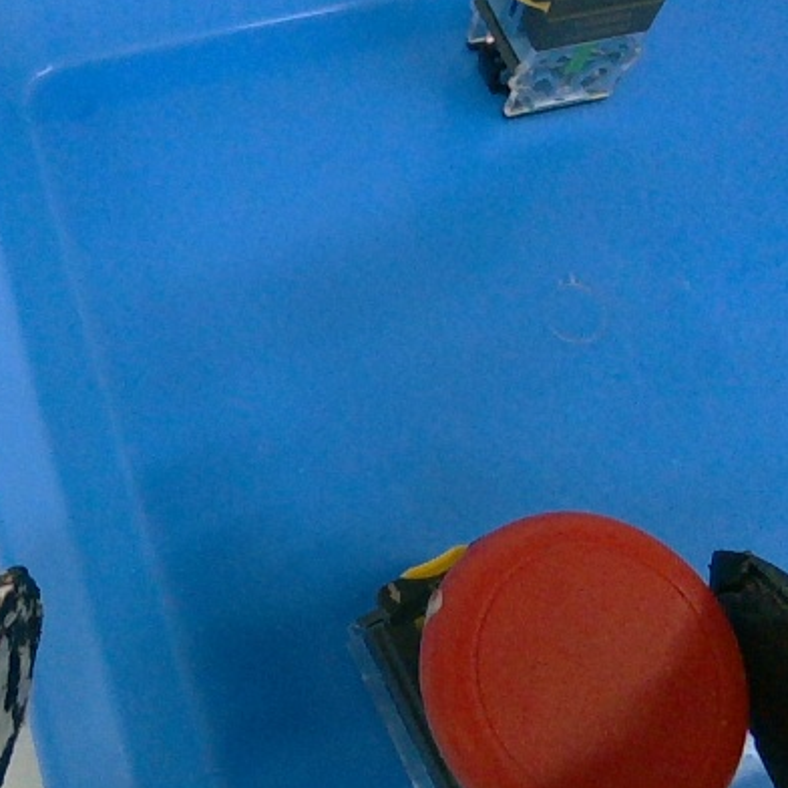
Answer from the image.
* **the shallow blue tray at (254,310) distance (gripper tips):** 0.100 meters
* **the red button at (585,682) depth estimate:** 0.090 meters
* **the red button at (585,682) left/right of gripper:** Right
